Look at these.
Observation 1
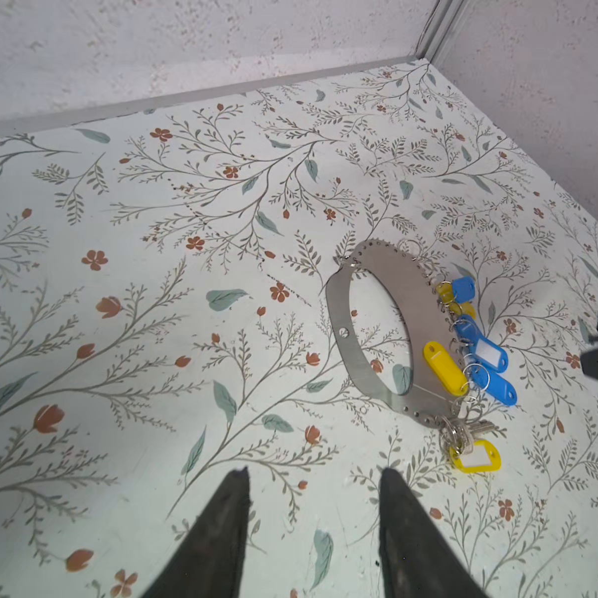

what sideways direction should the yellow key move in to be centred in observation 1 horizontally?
Left.
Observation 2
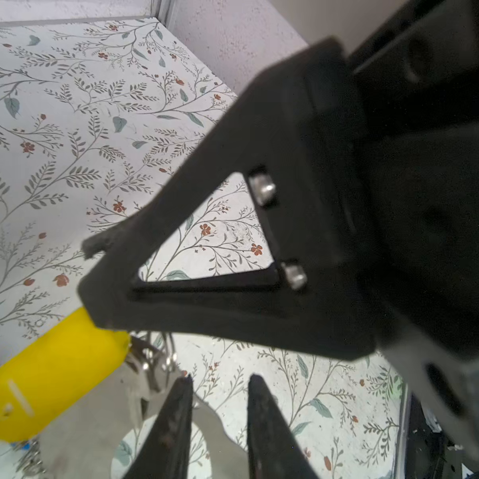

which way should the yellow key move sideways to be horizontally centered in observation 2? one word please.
Right.
